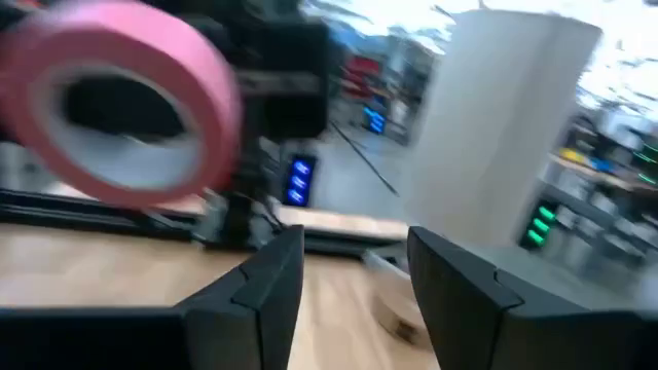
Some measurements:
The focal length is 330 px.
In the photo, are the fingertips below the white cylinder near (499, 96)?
yes
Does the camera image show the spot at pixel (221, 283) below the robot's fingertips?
yes
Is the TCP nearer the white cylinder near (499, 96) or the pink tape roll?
the pink tape roll
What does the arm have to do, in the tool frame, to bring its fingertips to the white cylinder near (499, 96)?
right by 16.0 cm / up by 2.2 cm / forward by 24.3 cm
